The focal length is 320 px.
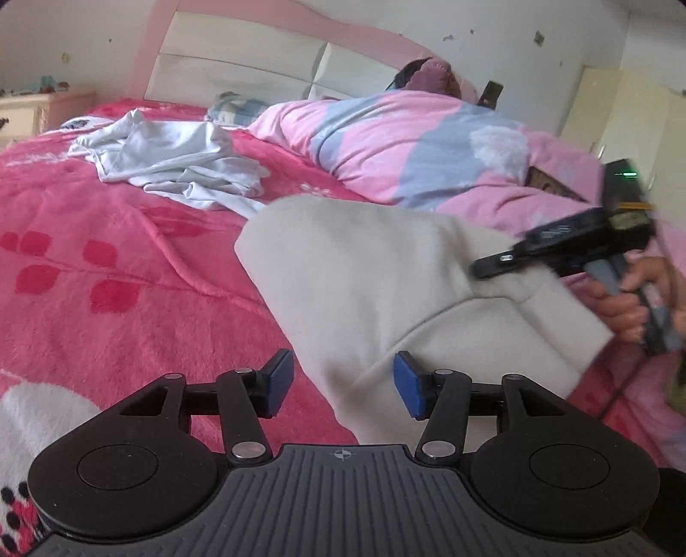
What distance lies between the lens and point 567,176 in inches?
18.63

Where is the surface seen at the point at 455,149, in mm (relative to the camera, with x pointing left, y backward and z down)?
(-195, -511, -235)

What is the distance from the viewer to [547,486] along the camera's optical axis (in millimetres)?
43

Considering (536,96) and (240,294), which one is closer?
(240,294)

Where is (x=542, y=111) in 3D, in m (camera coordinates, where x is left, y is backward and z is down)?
(-1.110, -1.372, -0.966)

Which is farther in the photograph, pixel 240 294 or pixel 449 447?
pixel 240 294

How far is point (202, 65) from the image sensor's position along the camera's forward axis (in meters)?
0.887

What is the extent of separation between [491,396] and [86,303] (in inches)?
10.55

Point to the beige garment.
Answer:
(365,274)

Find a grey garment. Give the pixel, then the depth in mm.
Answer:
(172, 159), 433 mm

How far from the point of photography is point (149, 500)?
0.039 meters

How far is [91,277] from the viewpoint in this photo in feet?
0.696

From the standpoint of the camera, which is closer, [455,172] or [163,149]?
[163,149]

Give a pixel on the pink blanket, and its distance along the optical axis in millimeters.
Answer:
(107, 257), 241 millimeters

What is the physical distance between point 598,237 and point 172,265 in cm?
36.9

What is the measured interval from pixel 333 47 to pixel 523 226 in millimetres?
1053

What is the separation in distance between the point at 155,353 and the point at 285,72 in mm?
1163

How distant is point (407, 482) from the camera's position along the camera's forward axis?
5.1 centimetres

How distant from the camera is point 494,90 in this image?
0.774m

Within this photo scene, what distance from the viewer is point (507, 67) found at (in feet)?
3.984
